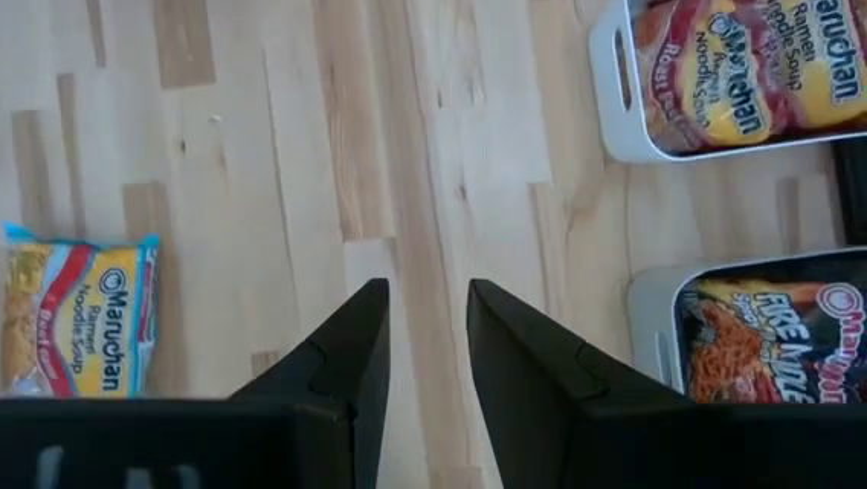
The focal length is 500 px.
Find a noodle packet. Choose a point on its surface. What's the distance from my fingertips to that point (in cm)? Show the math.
Where the fingertips would meet: pixel (432, 302), depth ~ 10.9 cm
Noodle packet: pixel (81, 284), depth ~ 37.3 cm
Forward = object depth - fingertip depth = 37.3 - 10.9 = 26.4 cm
Right of the fingertips ~ -24.1 cm
Down from the fingertips ~ 3.3 cm
Straight-line distance = sqrt(forward**2 + right**2 + down**2) = sqrt(26.4**2 + (-24.1)**2 + 3.3**2) = 35.9 cm
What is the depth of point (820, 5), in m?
0.316
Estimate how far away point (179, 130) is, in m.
0.412
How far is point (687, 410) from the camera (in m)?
0.040
